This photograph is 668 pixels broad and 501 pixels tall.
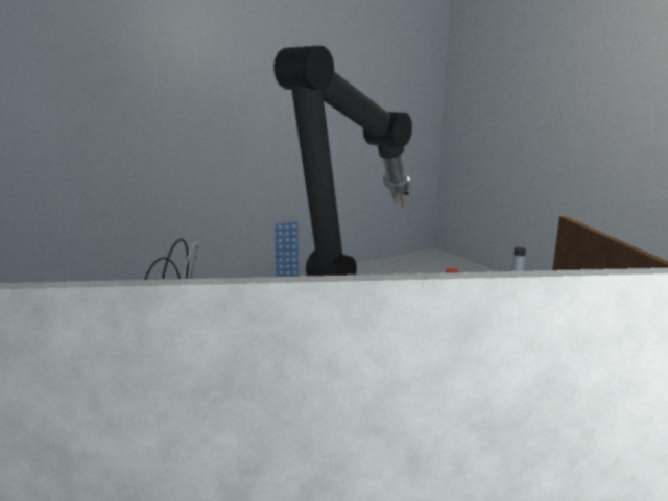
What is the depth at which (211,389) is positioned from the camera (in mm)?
610

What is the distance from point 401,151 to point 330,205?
297mm

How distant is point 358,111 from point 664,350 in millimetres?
842

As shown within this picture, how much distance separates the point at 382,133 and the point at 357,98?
14.5 centimetres

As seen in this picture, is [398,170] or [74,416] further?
[398,170]

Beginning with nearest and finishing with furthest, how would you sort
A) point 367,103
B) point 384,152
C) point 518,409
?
point 518,409
point 367,103
point 384,152

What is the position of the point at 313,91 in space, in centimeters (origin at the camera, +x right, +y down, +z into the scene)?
(-4.4, -34.3, 114.9)

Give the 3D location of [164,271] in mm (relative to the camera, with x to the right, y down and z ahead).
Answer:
(-356, 44, 1117)

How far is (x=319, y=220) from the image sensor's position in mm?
1275

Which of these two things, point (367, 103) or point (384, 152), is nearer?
point (367, 103)

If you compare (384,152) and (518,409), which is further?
(384,152)

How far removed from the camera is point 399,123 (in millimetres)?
1365

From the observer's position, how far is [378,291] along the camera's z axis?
594mm

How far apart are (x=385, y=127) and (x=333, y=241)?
12.72 inches

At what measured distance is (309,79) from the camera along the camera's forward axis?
1.11 meters

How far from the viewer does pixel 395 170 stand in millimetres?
1464

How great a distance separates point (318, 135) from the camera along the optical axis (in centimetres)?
119.0

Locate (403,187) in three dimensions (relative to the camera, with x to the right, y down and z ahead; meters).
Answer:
(0.191, -0.175, 1.478)

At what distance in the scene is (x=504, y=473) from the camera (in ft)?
2.23

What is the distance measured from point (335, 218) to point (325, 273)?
0.14 m

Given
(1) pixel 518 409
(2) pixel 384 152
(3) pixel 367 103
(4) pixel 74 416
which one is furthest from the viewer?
(2) pixel 384 152

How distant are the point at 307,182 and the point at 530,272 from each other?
28.08 inches

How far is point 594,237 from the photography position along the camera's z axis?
1529 millimetres
